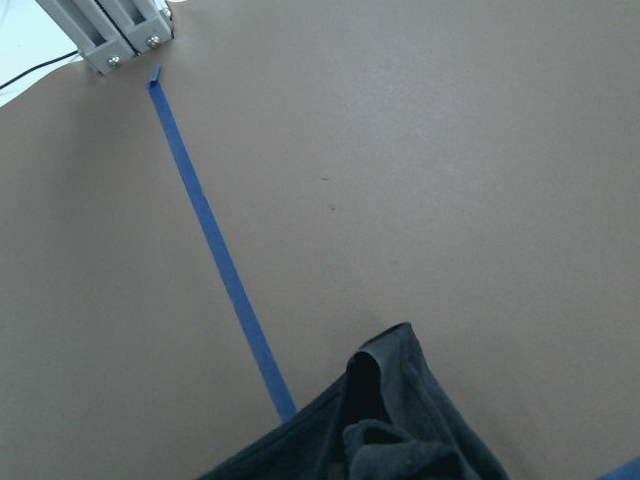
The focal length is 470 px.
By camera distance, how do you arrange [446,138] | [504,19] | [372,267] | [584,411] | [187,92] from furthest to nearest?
[187,92], [504,19], [446,138], [372,267], [584,411]

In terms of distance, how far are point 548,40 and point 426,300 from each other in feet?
0.620

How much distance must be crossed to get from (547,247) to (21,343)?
12.69 inches

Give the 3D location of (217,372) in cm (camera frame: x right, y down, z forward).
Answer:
(-5.8, 7.5, 26.7)

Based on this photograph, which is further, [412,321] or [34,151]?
[34,151]

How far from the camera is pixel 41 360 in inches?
11.50

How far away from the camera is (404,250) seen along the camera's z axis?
27.0cm

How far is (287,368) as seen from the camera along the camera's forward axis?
26.0cm

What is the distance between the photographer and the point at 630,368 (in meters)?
0.226

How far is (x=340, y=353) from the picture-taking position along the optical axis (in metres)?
0.257

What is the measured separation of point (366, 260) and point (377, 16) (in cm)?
18.2

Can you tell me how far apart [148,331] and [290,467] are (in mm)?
116

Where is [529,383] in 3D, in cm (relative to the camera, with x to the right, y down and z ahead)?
(10.4, 7.1, 23.3)

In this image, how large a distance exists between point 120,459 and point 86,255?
13.0 cm

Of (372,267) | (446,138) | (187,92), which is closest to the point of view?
(372,267)

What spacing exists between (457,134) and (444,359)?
0.136m

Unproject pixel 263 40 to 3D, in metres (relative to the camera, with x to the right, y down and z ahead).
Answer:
(-0.042, -0.148, 0.347)

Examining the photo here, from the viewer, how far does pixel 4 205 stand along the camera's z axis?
0.341 metres

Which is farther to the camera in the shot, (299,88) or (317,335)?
(299,88)

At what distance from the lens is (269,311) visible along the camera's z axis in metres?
0.274

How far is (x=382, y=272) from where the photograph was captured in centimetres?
26.8

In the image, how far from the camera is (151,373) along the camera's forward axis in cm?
27.5

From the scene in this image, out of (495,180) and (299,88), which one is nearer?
(495,180)
